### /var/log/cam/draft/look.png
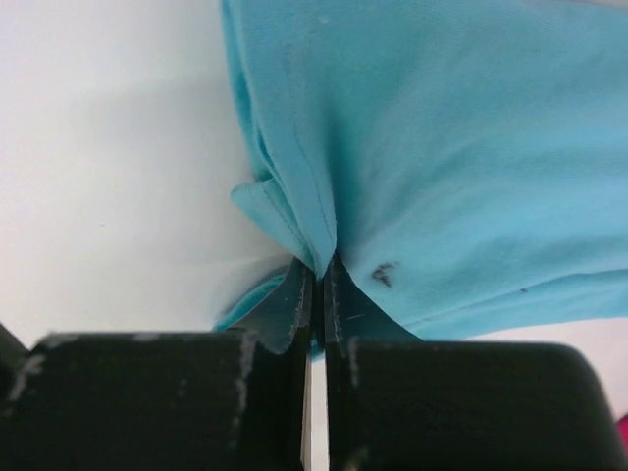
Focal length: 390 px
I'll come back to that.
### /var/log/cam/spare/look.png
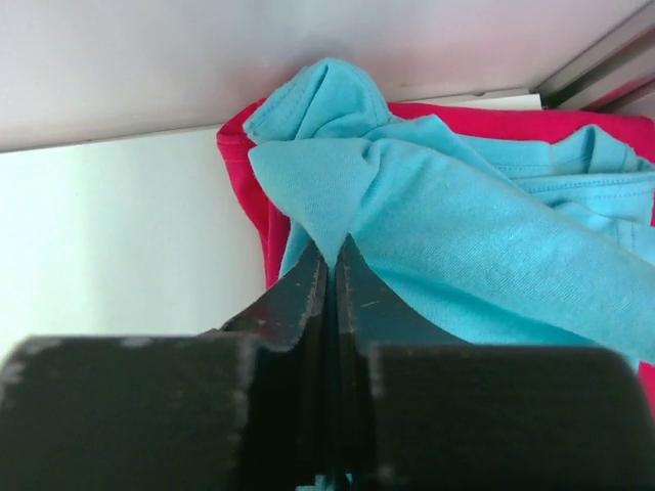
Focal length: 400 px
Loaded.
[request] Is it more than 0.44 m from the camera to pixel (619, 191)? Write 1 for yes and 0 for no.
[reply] 0
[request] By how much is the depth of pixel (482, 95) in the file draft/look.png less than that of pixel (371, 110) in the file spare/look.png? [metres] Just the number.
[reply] 0.053
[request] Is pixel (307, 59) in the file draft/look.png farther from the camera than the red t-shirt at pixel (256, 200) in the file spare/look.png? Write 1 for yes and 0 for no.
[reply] 0
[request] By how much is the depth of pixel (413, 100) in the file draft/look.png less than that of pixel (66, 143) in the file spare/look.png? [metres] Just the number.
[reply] 0.086
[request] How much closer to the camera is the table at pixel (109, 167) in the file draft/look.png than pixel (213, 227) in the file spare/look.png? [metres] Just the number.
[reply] 0.099
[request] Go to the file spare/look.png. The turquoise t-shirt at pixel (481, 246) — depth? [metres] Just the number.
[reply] 0.167
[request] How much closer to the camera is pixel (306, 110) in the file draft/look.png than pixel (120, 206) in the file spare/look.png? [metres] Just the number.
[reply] 0.084
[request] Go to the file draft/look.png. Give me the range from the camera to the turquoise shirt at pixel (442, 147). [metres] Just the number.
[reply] 0.146
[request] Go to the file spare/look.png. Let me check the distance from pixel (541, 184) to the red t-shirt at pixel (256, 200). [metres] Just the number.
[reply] 0.151
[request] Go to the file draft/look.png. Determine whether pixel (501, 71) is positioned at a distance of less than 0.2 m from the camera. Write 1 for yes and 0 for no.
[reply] 1
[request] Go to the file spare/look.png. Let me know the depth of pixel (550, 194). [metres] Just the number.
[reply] 0.214
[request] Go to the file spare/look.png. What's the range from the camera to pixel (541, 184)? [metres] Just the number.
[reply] 0.213
